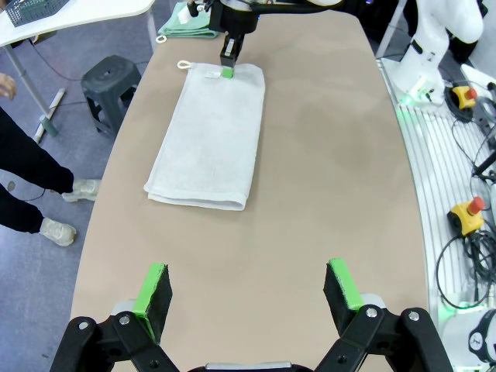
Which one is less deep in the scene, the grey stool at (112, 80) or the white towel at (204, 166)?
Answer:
the white towel
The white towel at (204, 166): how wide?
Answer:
17.5 centimetres
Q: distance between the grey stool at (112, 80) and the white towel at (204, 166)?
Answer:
108.5 centimetres
